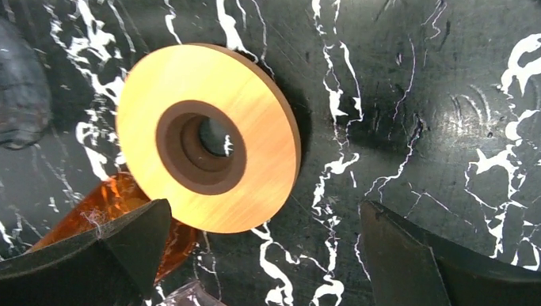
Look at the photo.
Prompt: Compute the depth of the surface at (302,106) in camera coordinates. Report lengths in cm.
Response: 20.3

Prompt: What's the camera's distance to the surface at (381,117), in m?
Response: 0.190

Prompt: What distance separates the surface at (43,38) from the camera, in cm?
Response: 24.9

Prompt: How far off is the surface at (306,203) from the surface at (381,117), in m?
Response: 0.076

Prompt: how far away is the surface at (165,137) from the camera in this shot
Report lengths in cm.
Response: 21.4

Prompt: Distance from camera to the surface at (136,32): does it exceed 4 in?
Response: yes

